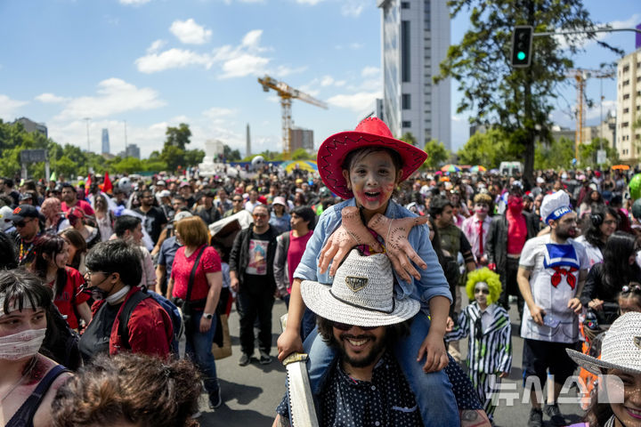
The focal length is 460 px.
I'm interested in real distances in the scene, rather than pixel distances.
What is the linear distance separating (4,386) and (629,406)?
8.14 feet

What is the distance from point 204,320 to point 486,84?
20.5 m

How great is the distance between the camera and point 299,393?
1676mm

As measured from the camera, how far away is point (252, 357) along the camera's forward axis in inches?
247

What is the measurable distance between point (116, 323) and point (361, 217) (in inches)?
74.2

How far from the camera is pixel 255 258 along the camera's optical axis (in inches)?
239

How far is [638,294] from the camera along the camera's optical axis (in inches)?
134

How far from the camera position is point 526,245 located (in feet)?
14.7

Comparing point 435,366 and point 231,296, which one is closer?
point 435,366

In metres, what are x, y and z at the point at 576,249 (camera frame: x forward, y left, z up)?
(4.30, -2.40, -0.34)

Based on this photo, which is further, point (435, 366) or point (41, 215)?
point (41, 215)

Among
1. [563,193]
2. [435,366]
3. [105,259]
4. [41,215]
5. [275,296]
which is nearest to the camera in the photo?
[435,366]

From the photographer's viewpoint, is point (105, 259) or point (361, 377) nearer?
point (361, 377)

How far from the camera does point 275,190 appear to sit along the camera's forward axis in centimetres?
1448

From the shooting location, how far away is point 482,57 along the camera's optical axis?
2134 cm

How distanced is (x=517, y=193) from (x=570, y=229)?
3829 mm

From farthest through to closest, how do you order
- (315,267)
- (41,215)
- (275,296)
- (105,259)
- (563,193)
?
(275,296)
(41,215)
(563,193)
(105,259)
(315,267)

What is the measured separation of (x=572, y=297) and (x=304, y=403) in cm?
350

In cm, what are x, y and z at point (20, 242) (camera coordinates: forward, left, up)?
(479, 313, -30)

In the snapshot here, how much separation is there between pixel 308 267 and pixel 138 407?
0.98 m

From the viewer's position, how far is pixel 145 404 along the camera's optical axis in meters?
1.32

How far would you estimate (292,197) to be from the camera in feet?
50.6

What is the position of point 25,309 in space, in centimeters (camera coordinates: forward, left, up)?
(209, 135, -44)
